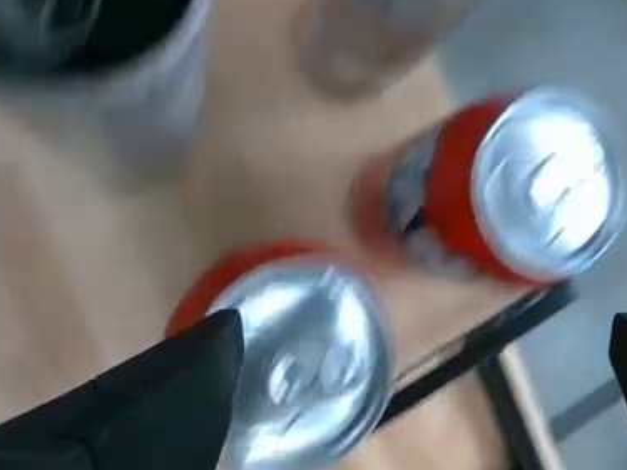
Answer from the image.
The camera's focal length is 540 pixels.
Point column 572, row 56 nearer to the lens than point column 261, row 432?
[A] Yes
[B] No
[B] No
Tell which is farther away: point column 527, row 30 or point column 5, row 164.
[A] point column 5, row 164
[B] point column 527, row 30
[B] point column 527, row 30
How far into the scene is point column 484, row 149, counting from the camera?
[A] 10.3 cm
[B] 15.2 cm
[B] 15.2 cm
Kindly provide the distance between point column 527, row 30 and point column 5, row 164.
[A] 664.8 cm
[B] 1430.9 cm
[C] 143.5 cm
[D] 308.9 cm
[C] 143.5 cm
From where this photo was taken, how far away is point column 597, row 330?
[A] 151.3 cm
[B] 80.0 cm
[A] 151.3 cm
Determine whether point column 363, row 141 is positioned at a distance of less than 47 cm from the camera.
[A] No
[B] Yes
[B] Yes
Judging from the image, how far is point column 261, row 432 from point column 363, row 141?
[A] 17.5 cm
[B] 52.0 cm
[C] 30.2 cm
[A] 17.5 cm
